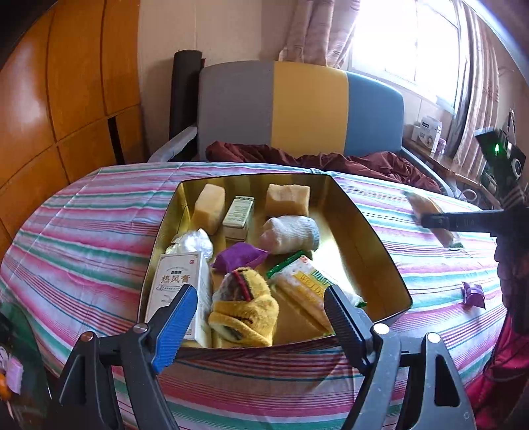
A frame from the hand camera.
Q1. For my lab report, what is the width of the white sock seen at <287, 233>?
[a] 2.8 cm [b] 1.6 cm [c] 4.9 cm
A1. c

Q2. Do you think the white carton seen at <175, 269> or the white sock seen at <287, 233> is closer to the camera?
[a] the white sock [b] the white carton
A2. b

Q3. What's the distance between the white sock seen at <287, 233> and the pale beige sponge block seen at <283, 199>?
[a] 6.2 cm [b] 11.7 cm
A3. a

